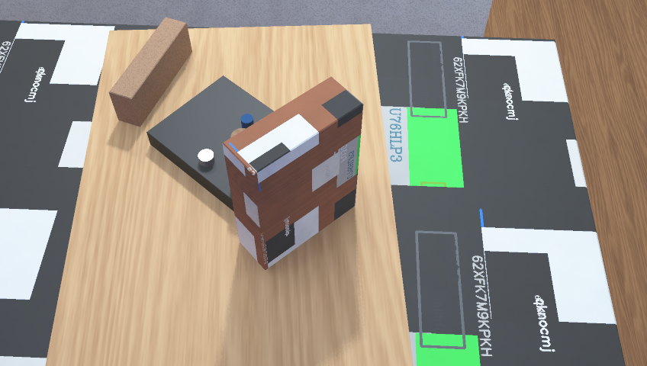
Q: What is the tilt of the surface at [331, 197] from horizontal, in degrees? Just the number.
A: 90
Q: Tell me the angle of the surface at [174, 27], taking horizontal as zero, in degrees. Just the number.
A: 0
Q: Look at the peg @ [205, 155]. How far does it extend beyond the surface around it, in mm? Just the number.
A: 8
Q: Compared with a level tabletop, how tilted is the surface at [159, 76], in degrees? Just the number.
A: 90
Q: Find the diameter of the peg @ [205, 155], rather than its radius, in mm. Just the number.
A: 14
